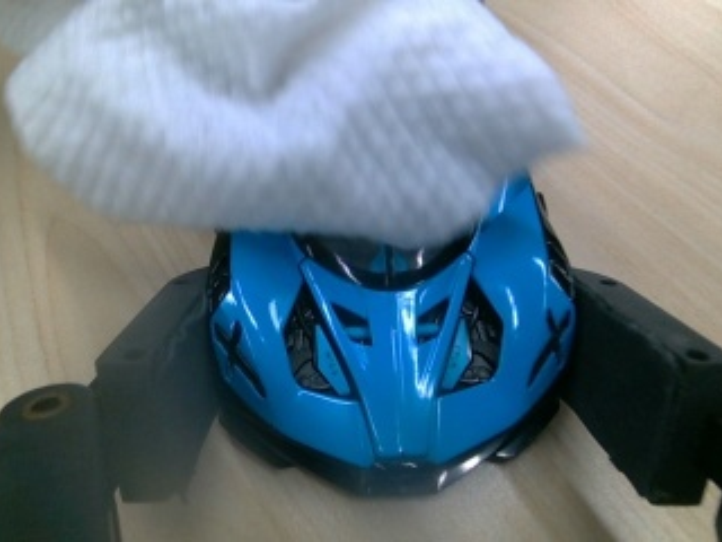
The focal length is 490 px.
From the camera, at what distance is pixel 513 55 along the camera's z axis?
0.260 ft

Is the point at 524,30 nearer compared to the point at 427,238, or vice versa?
the point at 427,238

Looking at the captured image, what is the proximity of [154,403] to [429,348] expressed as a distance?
1.58 inches

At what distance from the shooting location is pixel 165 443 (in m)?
0.067

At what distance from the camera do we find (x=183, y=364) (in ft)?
0.237

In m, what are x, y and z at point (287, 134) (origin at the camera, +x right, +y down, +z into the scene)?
(-0.012, -0.023, 0.081)

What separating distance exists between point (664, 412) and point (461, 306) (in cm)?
3.0

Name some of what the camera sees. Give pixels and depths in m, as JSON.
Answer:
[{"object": "blue toy helmet", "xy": [391, 348], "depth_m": 0.075}]

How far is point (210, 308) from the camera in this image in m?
0.080

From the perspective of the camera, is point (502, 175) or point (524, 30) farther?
point (524, 30)

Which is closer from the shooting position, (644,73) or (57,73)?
(57,73)

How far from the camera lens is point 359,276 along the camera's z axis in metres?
0.079

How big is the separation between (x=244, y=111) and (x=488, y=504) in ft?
0.281

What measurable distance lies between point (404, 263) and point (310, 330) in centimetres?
1.9

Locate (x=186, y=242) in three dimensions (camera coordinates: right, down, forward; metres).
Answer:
(-0.044, -0.007, 0.122)

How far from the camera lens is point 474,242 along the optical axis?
81 mm

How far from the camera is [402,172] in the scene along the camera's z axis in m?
0.073

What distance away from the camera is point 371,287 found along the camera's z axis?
78 mm
